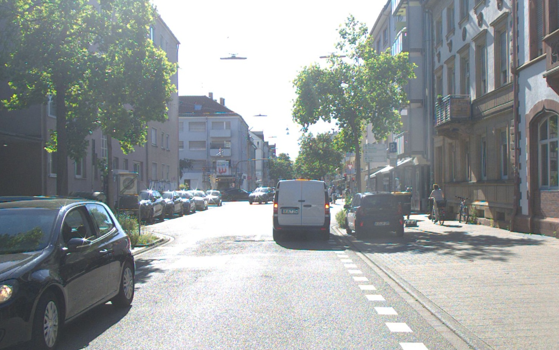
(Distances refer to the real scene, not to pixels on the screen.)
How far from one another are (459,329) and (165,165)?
50277 millimetres

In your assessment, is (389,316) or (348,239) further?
(348,239)

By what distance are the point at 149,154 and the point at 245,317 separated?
42.3 metres

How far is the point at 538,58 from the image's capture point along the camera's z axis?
60.3 feet

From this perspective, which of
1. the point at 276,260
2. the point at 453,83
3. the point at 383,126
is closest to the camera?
the point at 276,260

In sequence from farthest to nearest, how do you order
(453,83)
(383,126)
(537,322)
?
(453,83) → (383,126) → (537,322)

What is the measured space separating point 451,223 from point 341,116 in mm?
6472

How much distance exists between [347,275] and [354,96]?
15.2 metres

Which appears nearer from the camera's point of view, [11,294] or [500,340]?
[11,294]

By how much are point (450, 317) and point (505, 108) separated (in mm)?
15270

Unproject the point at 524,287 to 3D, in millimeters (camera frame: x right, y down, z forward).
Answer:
(3816, 1668, 9200)

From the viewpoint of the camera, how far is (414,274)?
1116 centimetres

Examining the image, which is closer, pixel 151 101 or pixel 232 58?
pixel 151 101

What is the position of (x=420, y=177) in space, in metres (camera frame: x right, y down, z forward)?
(8.47, 0.15, 35.98)

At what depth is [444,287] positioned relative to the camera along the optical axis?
9483 mm

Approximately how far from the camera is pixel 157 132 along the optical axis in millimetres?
52427

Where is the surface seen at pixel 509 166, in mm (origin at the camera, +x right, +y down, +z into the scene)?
(8096, -289, 20883)

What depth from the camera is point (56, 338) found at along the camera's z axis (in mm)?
5812

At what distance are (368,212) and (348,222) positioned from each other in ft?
9.35

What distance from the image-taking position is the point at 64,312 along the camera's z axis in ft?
19.8

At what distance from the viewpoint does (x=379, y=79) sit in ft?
85.9

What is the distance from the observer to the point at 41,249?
6279mm

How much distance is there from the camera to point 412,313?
7846mm
